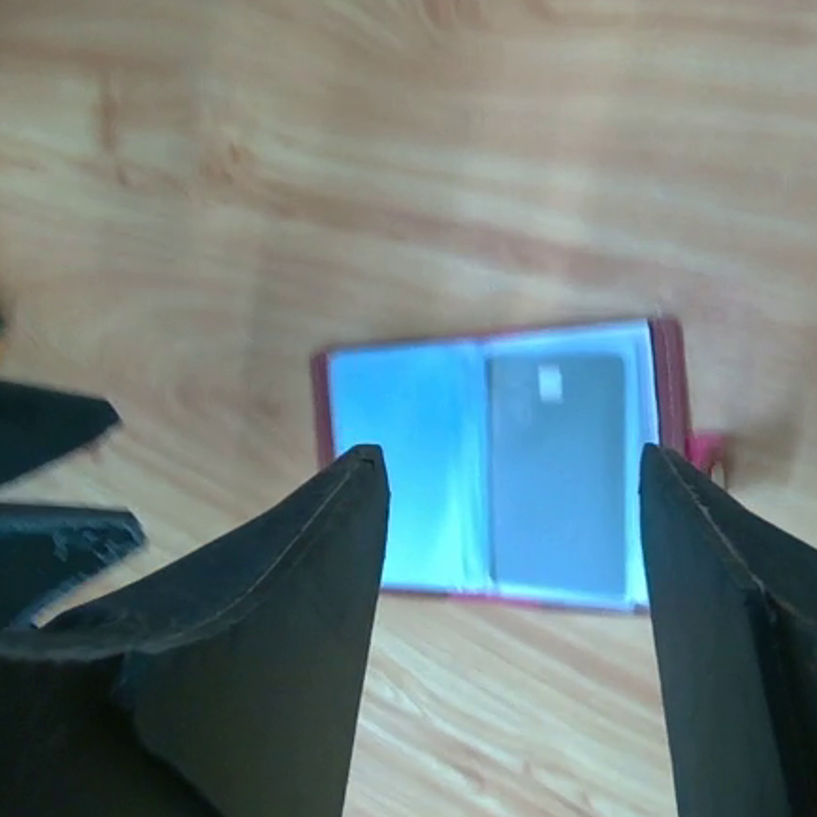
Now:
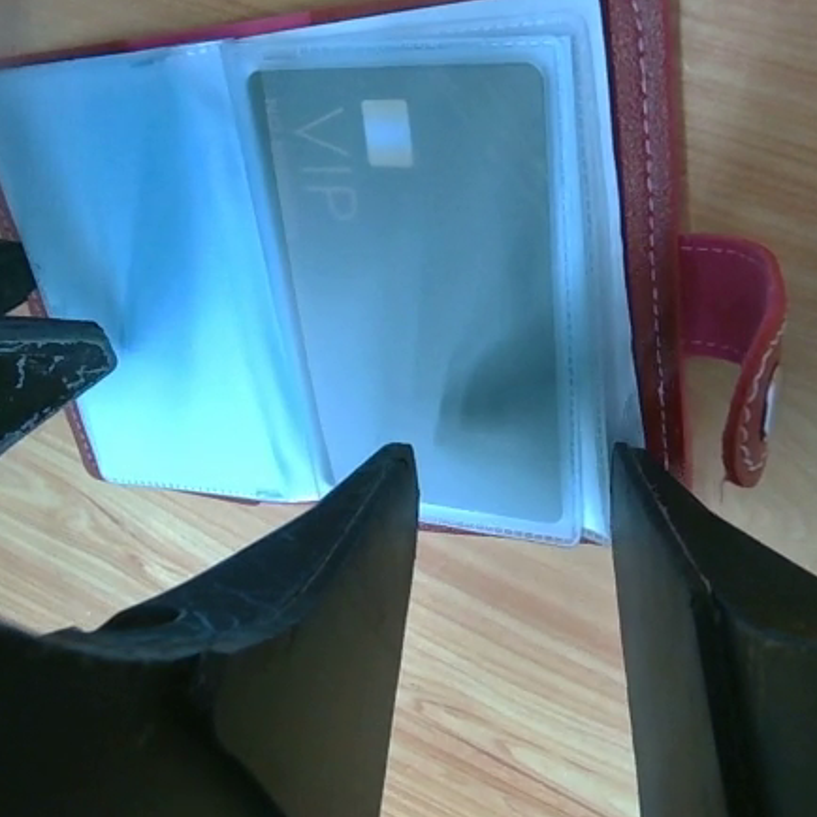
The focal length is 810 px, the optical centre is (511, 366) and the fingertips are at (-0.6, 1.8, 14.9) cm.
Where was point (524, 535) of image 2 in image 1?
[599, 610]
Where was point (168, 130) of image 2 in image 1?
[439, 384]
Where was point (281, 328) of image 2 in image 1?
[481, 489]
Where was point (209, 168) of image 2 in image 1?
[460, 399]
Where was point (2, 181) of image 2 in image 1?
[333, 411]
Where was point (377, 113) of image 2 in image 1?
[545, 374]
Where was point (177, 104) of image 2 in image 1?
[446, 371]
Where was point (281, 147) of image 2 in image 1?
[498, 389]
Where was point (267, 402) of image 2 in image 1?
[466, 529]
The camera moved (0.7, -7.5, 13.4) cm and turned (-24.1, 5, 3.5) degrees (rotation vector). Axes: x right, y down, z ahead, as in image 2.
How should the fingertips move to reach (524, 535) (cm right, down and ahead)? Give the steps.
Same point in image 1: (599, 610)
Lens distortion: small
With the camera's turn undone = (599, 610) rotated by (24.1, -5, -3.5) degrees = (529, 258)
Parallax in y = 258 - 535 = -277 px
Pixels from centre = 258 - 366 = -108 px
Depth = (focal length * move down - pixels from centre * move ahead) / parallax = (810 * (-7.5) - (-108) * 13.4) / (-277) = (-6075 - (-1447.2)) / (-277) = -4627.8 / (-277) = 16.7 cm
Right of the camera = (x - centre x) * depth / focal length = (524 - 511) * 16.7 / 810 = 0.3 cm
Down from the camera = (y - centre y) * depth / focal length = (535 - 366) * 16.7 / 810 = 3.5 cm
Offset = (right, down, depth) - fingertips = (0.3, 3.5, 16.7) - (-0.6, 1.8, 14.9) = (0.9, 1.7, 1.8) cm
Between the fingers? no
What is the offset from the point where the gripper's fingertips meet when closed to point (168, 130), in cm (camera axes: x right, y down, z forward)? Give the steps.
Same point in image 1: (439, 384)
Lens distortion: small
With the camera's turn undone = (439, 384) rotated by (24.1, -5, -3.5) degrees = (347, 30)
Parallax in x = 347 - 168 = 179 px
Pixels from centre = 347 - 511 = -164 px
Depth = (focal length * move right - pixels from centre * move ahead) / parallax = (810 * 0.7 - (-164) * 13.4) / 179 = (567 - (-2197.6)) / 179 = 2764.6 / 179 = 15.4 cm
Right of the camera = (x - centre x) * depth / focal length = (168 - 511) * 15.4 / 810 = -6.5 cm
Down from the camera = (y - centre y) * depth / focal length = (130 - 366) * 15.4 / 810 = -4.5 cm
Offset = (right, down, depth) - fingertips = (-6.5, -4.5, 15.4) - (-0.6, 1.8, 14.9) = (-5.9, -6.3, 0.5) cm
Between the fingers? no
